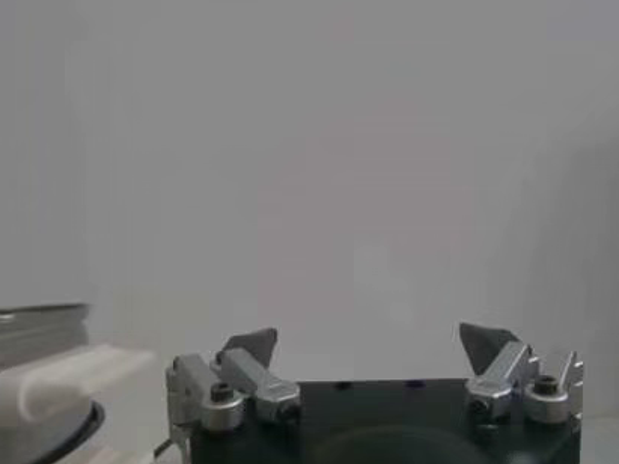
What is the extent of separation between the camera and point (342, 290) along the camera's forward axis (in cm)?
59.2

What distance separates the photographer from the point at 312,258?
0.596m

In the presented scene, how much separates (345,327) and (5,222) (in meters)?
0.418

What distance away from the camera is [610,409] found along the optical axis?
1.861 ft

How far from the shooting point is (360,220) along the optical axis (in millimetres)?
593

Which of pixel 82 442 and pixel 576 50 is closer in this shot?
pixel 82 442

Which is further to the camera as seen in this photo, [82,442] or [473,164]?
[473,164]

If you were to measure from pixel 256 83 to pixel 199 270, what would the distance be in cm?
23.3

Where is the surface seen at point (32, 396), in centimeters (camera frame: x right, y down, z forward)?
(-12.0, 7.2, 22.8)

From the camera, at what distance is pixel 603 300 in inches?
22.63

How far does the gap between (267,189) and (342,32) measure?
211 mm

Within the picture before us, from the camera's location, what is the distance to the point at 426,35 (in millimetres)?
595

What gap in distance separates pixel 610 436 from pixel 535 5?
0.518 metres

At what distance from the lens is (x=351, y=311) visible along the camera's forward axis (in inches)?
23.24

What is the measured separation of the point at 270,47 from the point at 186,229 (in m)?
0.240

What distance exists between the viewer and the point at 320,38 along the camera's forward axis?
601 millimetres

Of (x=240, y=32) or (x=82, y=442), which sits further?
(x=240, y=32)

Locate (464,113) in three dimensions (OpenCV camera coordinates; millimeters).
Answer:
(190, -145, 591)

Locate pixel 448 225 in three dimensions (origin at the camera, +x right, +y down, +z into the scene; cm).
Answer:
(16.8, -0.8, 58.7)

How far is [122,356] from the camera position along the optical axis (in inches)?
11.50

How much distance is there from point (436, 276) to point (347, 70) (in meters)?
0.271
